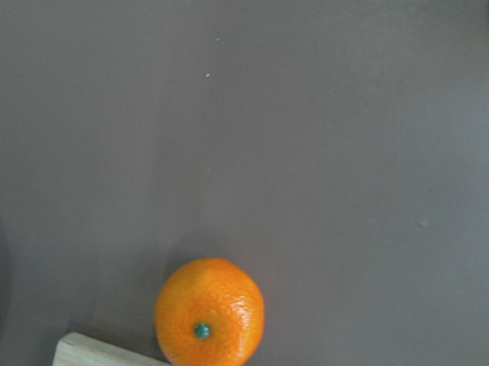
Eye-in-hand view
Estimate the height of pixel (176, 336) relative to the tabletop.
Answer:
Roughly 0.056 metres
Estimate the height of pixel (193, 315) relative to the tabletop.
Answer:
Roughly 0.056 metres
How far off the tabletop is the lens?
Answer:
Roughly 0.264 metres
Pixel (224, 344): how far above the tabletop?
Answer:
Roughly 0.057 metres
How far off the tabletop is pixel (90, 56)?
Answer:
Roughly 0.000 metres
